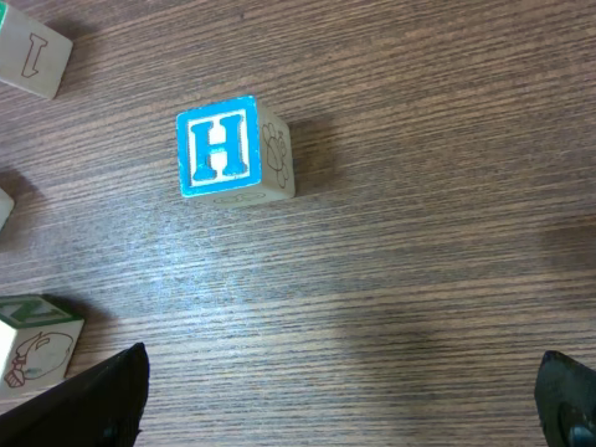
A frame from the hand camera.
The lateral correction needed for the small wooden cube located at (235, 138) is to the left.
Centering the tool tip on the green-faced cube located at (16, 333) calls for a sideways translation of 4.8 inches left.
The forward distance from the fingertips along the approach axis to the green-faced cube located at (16, 333) is 1.8 inches.
